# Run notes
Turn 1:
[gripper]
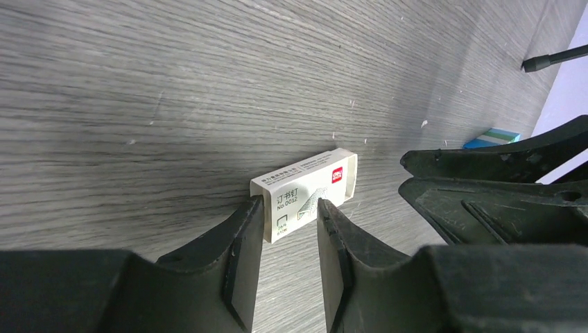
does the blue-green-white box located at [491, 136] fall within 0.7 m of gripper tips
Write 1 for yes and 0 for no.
1
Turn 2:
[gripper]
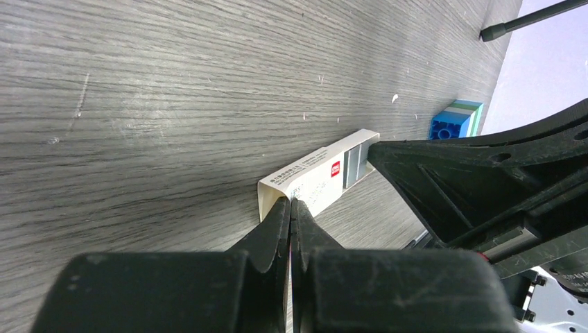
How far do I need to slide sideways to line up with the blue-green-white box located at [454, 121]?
0.182 m right
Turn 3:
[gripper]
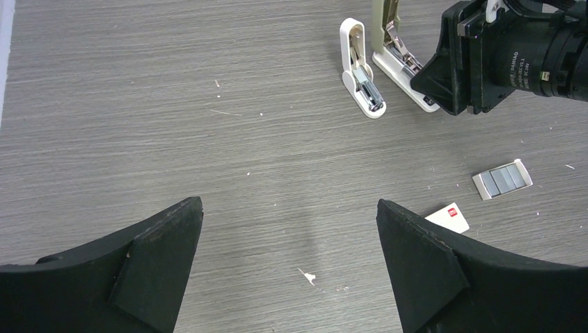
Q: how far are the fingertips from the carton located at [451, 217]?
around 0.238 m
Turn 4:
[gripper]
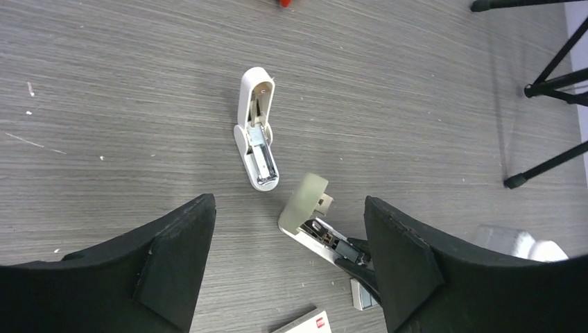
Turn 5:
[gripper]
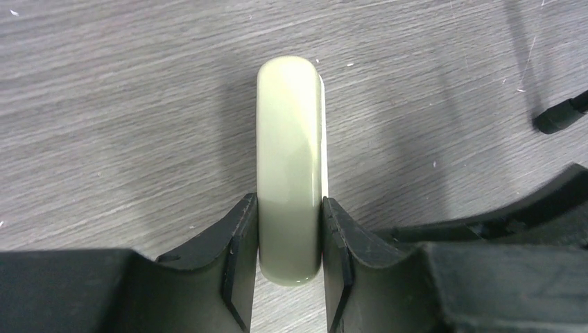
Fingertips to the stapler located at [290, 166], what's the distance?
around 0.025 m
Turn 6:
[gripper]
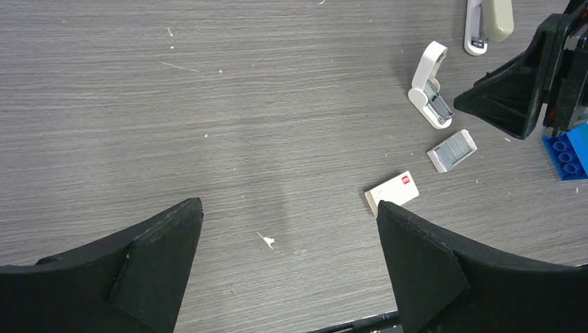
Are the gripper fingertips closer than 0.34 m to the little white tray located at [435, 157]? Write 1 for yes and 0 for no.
1
